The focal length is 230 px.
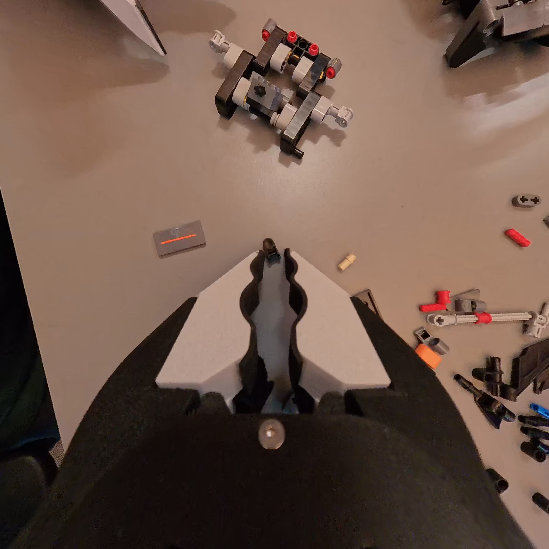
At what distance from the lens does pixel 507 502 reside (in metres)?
0.145

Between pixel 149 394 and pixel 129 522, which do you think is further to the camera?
pixel 149 394

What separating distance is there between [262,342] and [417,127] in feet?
0.601

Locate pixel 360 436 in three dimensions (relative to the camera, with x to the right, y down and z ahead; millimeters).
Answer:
(18, 35, 49)

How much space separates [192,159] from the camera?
160 millimetres

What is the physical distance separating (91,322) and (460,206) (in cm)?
26.1

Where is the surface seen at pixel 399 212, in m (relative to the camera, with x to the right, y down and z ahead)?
(0.086, -0.042, 0.157)

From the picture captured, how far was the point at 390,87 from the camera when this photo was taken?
0.531 ft

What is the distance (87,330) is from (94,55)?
7.63 inches

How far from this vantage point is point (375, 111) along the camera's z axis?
16.1 cm

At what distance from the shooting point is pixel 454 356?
0.151 meters

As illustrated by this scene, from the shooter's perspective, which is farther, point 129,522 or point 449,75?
point 449,75

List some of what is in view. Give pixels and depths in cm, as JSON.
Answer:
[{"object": "sub-assembly", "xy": [282, 80], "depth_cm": 16.3}, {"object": "tiny black connector", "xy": [270, 249], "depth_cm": 15.1}, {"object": "tan pin", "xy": [346, 262], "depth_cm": 15.0}]

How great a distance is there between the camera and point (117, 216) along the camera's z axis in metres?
0.158

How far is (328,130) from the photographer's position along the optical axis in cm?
16.1

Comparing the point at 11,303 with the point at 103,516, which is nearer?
the point at 103,516

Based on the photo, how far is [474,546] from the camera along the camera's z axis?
36mm

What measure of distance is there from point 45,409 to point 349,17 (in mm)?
438
